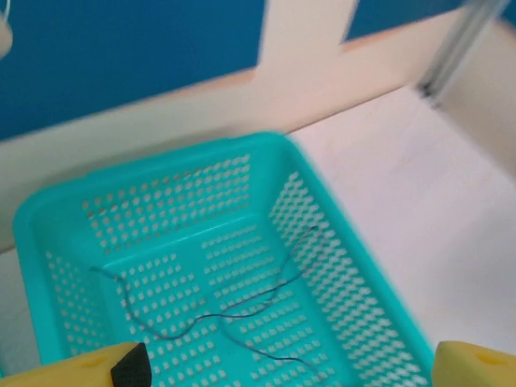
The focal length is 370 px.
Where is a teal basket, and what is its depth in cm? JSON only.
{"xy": [197, 224], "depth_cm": 41.5}
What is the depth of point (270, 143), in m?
0.378
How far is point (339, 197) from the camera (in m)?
0.490
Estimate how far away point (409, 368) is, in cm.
30.5
